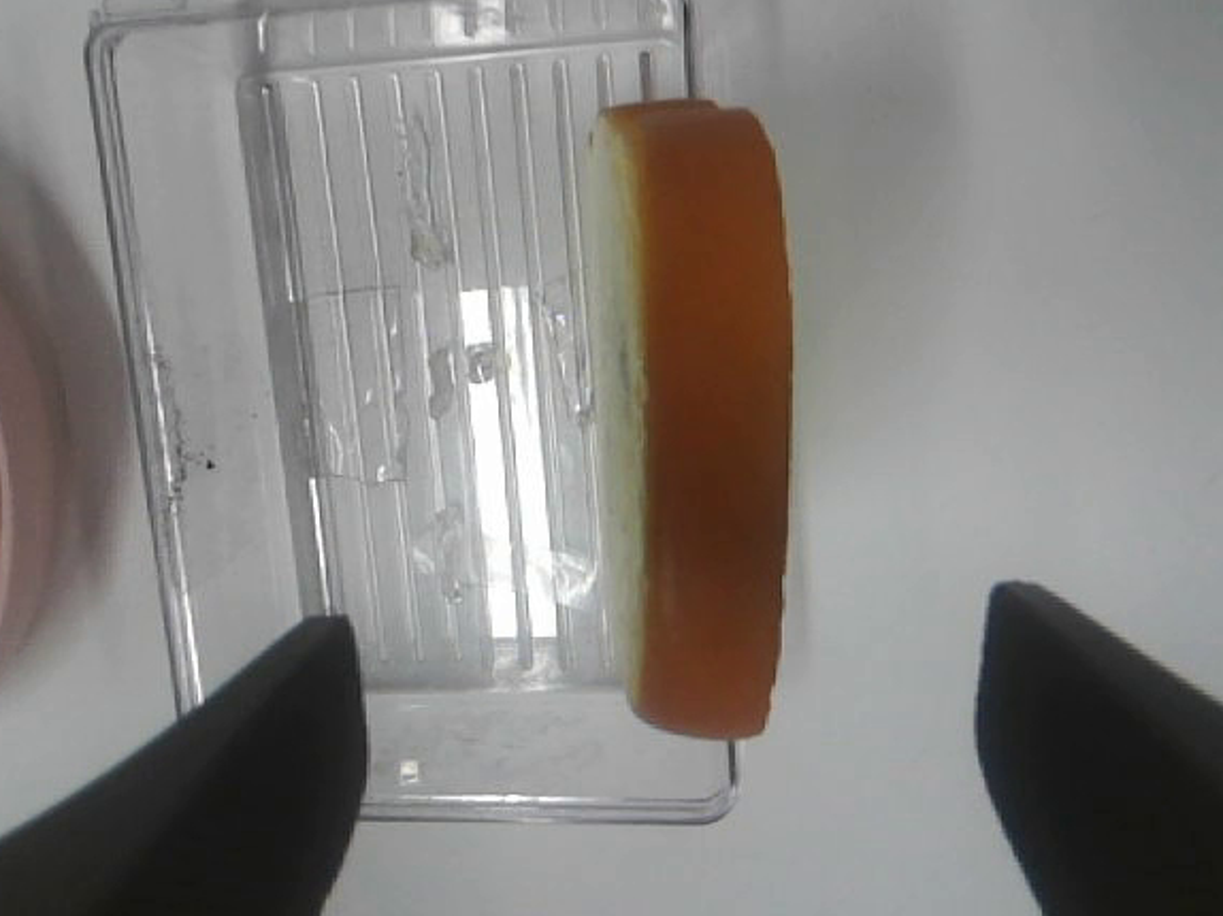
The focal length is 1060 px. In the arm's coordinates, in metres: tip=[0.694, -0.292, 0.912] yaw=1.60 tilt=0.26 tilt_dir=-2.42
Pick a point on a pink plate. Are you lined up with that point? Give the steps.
Pink plate: at (13, 450)
Going straight down, the gripper lands at: (673, 615)
Gap right in the picture ≈ -0.181 m
Gap up in the picture ≈ -0.008 m, ignoring height (the point only appears above the landing spot because of the viewpoint)
Picture right, in the arm's axes = (cos(yaw), sin(yaw)) = (cos(1.60), sin(1.60)) = (-0.029, 1.000)
Picture up, in the arm's axes = (-sin(yaw), cos(yaw)) = (-1.000, -0.029)
Move = gap right * picture right + gap up * picture up = -0.181 * (-0.029, 1.000) + (-0.008) * (-1.000, -0.029) = (0.013, -0.181) m
Target = tip + move = (0.694, -0.292) + (0.013, -0.181) = (0.707, -0.473) m
Length of the move = sqrt(0.013^2 + (-0.181)^2) = 0.181 m
Lined up (within 0.02 m)? 0.181 >= 0.02, so no
